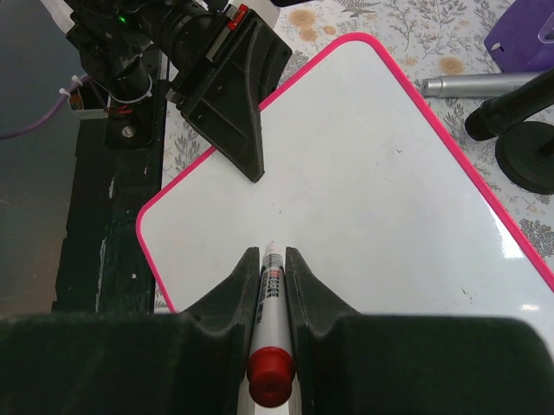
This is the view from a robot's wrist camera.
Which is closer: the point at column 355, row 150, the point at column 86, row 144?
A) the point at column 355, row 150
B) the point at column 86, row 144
A) the point at column 355, row 150
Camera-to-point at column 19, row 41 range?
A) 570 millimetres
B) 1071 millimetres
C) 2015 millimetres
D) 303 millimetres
A) 570 millimetres
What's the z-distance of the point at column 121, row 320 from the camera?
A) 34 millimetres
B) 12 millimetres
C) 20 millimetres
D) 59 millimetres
A) 34 millimetres
